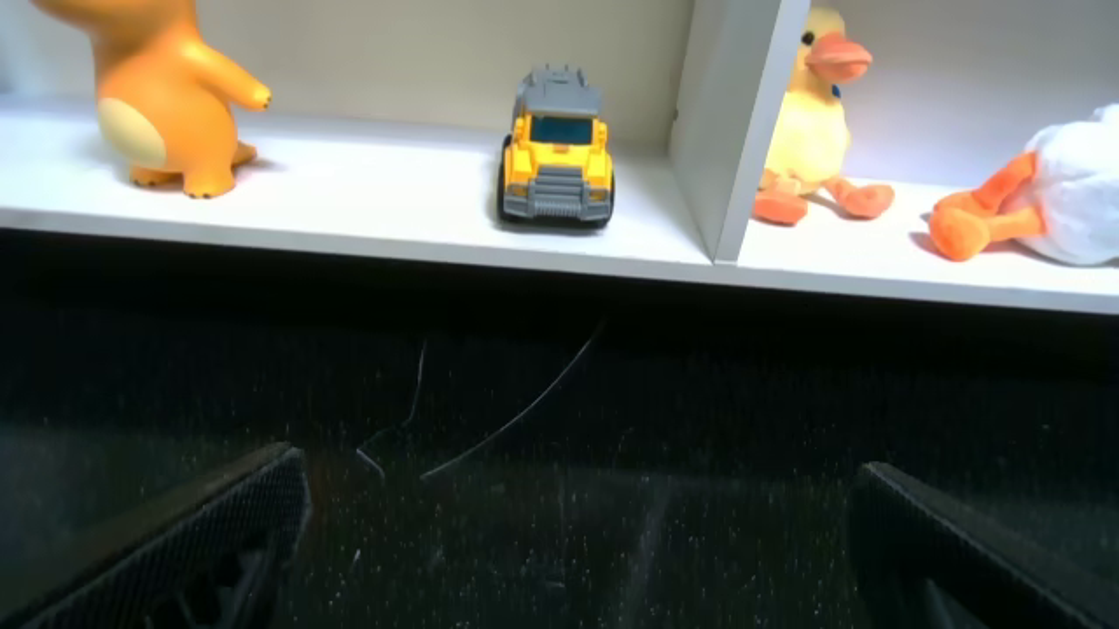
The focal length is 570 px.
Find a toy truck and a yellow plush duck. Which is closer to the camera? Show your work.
Toy truck: pixel (556, 165), depth ≈ 28.1 cm
Yellow plush duck: pixel (810, 142), depth ≈ 34.2 cm
Compare the depths: 28.1 < 34.2
Closer to the camera: toy truck
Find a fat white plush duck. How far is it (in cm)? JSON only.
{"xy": [1046, 201], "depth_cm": 30.7}
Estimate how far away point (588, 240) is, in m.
0.304
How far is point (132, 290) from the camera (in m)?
0.399
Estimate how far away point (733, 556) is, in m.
0.256
